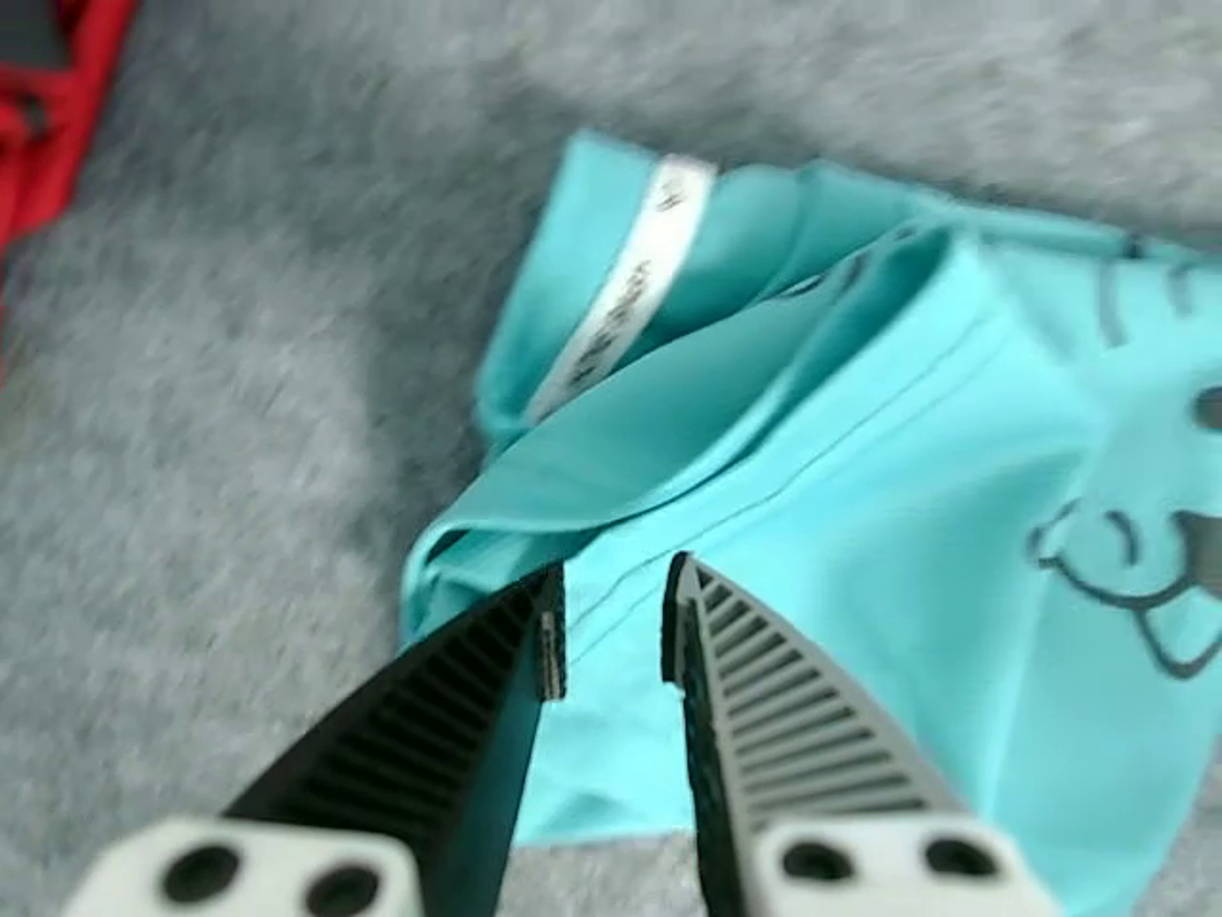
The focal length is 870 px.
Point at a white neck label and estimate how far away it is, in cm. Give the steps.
Pixel: (625, 287)
Opposite edges: (602, 283), (656, 312)
Span in pixels = √((656 - 602)² + (312 - 283)²) = 61 px
Actual span ≈ 1.1 cm
Depth = focal length × actual span / span in pixels = 870 × 1.1 / 61 = 15.7 cm
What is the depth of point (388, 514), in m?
0.181
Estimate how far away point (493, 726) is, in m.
0.097
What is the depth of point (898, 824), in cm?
7.7
